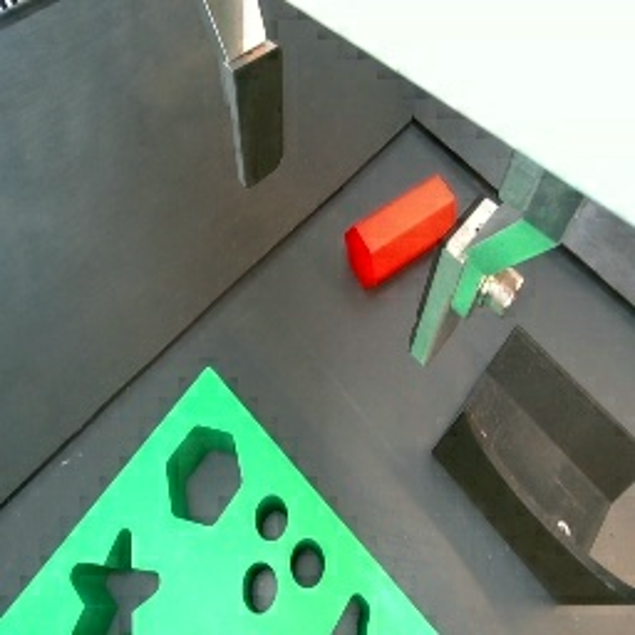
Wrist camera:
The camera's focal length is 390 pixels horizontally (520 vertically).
What distance is the fixture near <539, 460> from the camera at? 31.7 centimetres
Can you estimate how far the spot at pixel <497, 73> is from the fixture near <539, 460>? 31.8 centimetres
Who's farther from the camera here, the spot at pixel <189, 601> or the spot at pixel <286, 308>? the spot at pixel <286, 308>
Which one is deeper in the image, the spot at pixel <390, 346> or the spot at pixel <90, 264>? the spot at pixel <390, 346>
